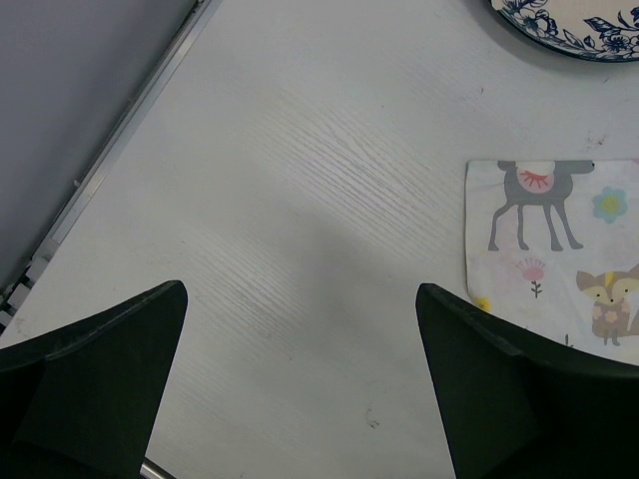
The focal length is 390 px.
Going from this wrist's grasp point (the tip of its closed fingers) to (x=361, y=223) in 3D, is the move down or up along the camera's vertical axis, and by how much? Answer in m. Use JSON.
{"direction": "up", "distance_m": 0.034}

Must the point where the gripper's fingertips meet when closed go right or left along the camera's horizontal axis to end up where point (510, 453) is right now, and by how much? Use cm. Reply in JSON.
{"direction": "right", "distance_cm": 4.5}

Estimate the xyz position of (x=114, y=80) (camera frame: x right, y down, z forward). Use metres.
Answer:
(-0.157, -0.129, 0.301)

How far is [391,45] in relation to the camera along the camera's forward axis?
28.2 centimetres

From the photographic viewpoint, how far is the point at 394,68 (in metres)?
0.283

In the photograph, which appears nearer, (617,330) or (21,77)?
(21,77)

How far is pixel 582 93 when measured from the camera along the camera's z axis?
0.281m

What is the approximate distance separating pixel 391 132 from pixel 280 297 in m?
0.150

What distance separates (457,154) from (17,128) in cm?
30.4

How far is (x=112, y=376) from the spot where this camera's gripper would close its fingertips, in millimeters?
71

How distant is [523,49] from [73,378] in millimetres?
330

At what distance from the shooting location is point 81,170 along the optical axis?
321mm

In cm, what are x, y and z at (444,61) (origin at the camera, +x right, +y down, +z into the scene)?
(9.4, -13.4, 28.2)

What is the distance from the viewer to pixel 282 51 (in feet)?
0.934

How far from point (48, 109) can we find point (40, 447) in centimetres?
27.0

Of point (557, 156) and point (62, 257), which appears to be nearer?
point (557, 156)

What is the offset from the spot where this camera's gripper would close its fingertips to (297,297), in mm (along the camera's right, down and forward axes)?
(-9, 23, 152)

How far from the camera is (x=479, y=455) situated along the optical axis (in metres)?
0.093

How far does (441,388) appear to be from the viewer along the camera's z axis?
0.121 m

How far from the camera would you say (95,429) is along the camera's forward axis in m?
0.089

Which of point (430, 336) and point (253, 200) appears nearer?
point (430, 336)

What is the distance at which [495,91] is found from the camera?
0.926ft

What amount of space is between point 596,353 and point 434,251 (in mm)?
149

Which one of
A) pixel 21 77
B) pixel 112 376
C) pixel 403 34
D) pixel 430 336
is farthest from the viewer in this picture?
pixel 403 34

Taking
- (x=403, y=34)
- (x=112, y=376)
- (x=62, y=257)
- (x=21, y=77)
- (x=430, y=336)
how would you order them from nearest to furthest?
(x=112, y=376), (x=430, y=336), (x=21, y=77), (x=403, y=34), (x=62, y=257)

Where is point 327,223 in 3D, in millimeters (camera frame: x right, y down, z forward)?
(9, -17, 295)

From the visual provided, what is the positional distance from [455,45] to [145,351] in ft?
0.939
